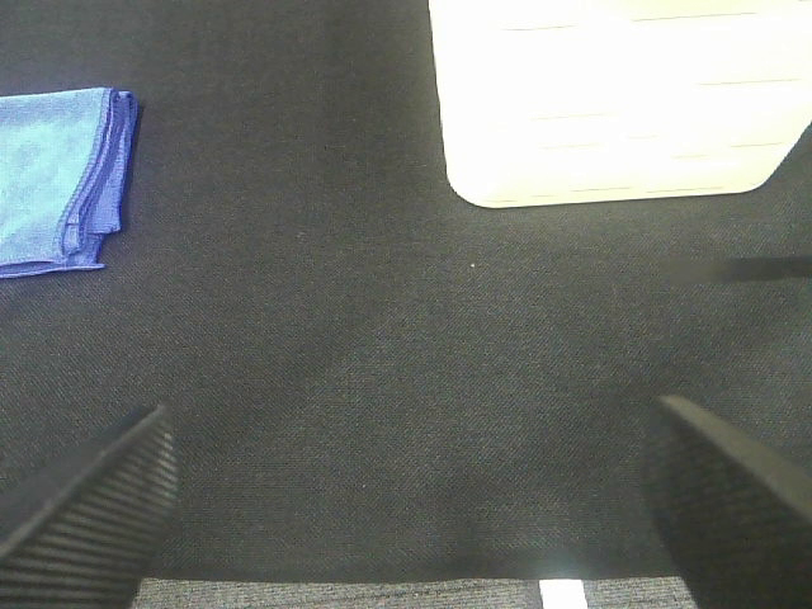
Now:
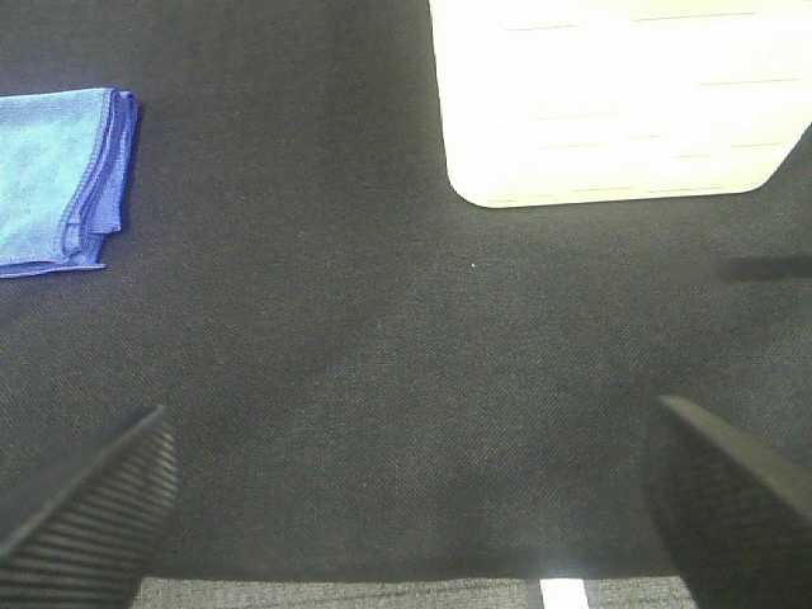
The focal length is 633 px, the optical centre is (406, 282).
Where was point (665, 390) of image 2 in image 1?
[664, 390]
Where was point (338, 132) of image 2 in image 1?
[337, 132]
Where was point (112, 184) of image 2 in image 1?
[111, 184]
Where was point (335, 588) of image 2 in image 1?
[334, 588]
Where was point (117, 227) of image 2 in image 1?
[116, 227]
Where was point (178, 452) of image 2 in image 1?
[177, 452]
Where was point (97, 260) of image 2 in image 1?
[96, 260]
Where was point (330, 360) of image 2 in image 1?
[329, 361]
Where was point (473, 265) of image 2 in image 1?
[473, 265]
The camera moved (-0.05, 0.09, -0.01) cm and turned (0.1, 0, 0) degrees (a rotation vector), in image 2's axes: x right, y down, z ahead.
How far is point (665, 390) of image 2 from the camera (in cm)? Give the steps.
In image 1: (664, 390)
Lens distortion: small
Without the rotation = (664, 390) rotated by (-0.1, 0, 0) degrees = (664, 391)
Parallax in x = 664 - 665 = -1 px, too small to triangulate
Depth by eye: about 35.8 cm
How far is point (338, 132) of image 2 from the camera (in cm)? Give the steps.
In image 1: (337, 132)
Lens distortion: small
Without the rotation = (337, 132) rotated by (-0.1, 0, 0) degrees = (337, 133)
Parallax in x = 337 - 338 = -1 px, too small to triangulate
Depth by eye: about 47.6 cm
